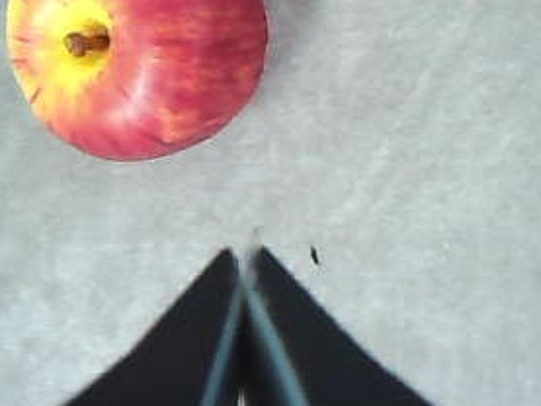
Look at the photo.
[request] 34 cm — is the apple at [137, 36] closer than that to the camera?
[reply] Yes.
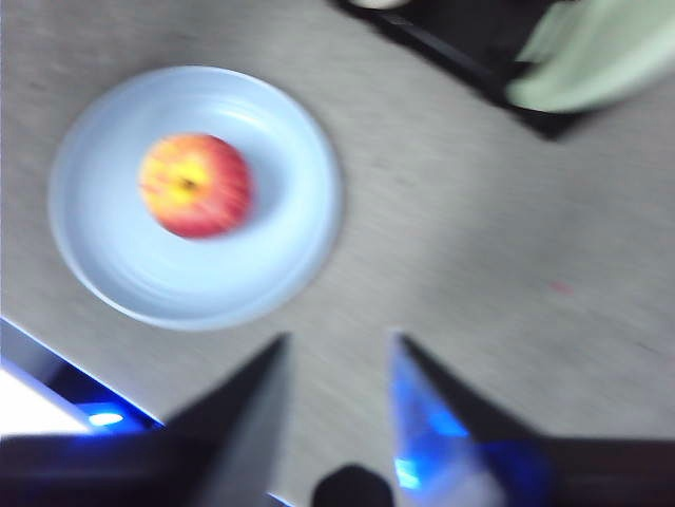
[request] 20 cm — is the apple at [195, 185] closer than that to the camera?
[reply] No.
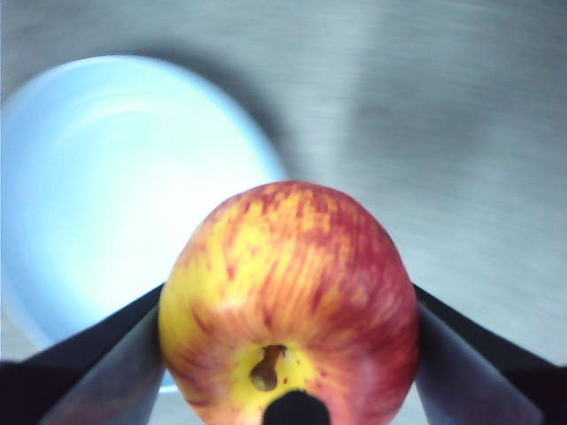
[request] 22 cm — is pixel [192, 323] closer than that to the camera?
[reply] Yes.
